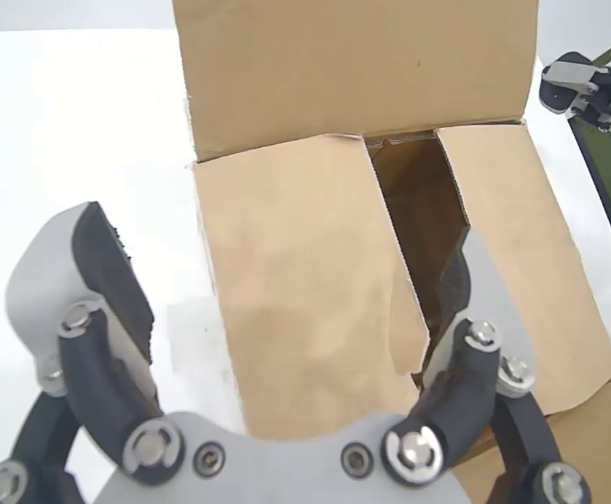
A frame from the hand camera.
Report the depth difference of point (513, 239) with respect to point (310, 217).
4.2 cm
Of the two, point (287, 57) and point (560, 259), which is closest to the camera?
point (287, 57)
What distance separates point (55, 308) from the camera?
7.7 cm
